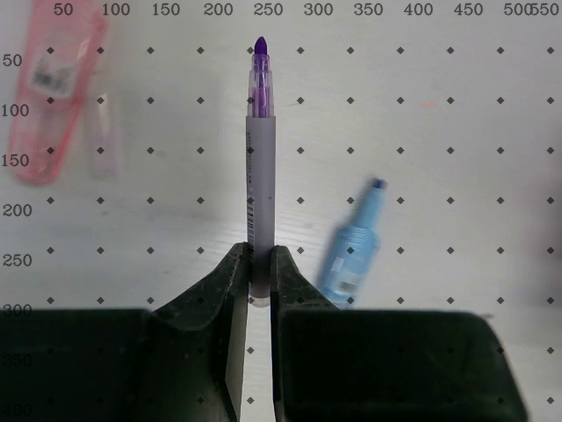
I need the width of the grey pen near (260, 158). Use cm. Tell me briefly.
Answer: Close to 1.1 cm.
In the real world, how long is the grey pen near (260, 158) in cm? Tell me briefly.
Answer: It's about 10.4 cm long.
